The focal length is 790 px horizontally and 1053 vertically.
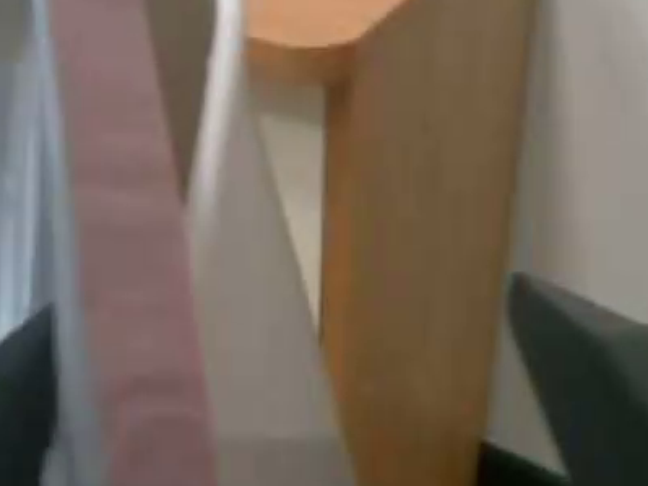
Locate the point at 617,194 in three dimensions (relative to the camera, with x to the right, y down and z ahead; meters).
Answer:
(0.232, -0.029, 0.663)

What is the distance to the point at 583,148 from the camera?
66.3cm

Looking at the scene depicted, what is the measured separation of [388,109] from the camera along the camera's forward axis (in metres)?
0.394

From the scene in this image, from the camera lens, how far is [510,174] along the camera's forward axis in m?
0.682

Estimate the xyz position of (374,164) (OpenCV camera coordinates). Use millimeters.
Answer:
(23, -28, 388)

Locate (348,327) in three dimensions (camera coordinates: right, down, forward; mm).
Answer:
(11, 32, 403)

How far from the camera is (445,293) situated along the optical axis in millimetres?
570

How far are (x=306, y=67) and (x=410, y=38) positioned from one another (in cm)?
8.6

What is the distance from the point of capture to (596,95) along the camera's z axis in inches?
25.32

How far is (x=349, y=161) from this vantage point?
0.364 meters

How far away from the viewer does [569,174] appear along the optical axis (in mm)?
676

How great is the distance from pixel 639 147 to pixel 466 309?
162 millimetres

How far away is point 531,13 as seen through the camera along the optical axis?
64.2 cm

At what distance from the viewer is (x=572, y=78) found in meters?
0.648
